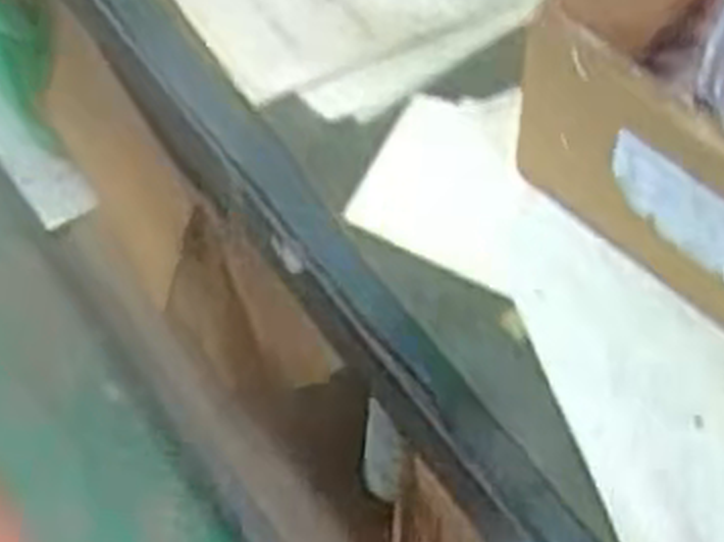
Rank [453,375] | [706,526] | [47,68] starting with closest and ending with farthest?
1. [706,526]
2. [453,375]
3. [47,68]

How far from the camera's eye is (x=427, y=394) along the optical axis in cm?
46.9

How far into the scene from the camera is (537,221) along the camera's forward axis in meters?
0.510

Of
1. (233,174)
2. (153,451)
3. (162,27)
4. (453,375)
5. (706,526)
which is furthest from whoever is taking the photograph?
(153,451)

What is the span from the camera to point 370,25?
22.48 inches

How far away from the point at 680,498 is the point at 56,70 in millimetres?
715

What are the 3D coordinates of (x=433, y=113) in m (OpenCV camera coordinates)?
(0.030, -0.066, 0.546)

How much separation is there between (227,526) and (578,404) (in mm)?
874

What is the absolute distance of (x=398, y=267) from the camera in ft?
1.625

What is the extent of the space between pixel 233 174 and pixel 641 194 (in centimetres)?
16.3

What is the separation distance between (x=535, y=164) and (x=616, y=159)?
54mm

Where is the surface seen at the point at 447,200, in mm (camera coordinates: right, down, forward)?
(34, -28, 515)

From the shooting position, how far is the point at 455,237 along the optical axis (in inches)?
19.90

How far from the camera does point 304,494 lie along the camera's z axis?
36.52 inches

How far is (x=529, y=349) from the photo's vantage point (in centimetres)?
47.8

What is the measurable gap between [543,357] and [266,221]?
121 millimetres

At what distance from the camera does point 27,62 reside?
1041 millimetres

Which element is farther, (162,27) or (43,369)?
(43,369)

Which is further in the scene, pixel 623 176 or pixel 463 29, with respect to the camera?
pixel 463 29

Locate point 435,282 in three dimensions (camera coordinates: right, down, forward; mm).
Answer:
(28, 4, 492)

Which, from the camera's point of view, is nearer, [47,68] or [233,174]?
[233,174]

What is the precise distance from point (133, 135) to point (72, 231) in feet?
0.348

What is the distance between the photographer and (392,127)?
21.31 inches
